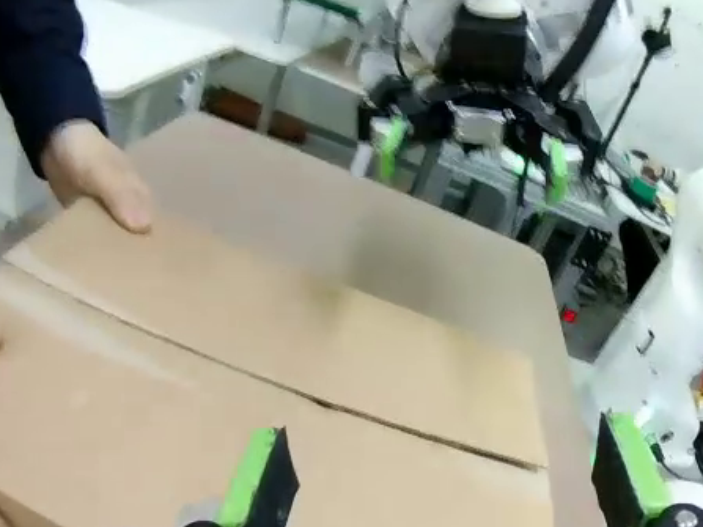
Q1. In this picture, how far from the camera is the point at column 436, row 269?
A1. 68.9 cm.

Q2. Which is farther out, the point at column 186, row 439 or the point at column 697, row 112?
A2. The point at column 697, row 112.

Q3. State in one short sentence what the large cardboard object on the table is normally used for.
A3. It is normally used for packing and storing or shipping things.

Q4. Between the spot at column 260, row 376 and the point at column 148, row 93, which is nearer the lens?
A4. The spot at column 260, row 376.

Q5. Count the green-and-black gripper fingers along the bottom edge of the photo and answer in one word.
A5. Two

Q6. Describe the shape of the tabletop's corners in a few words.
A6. Rounded corners

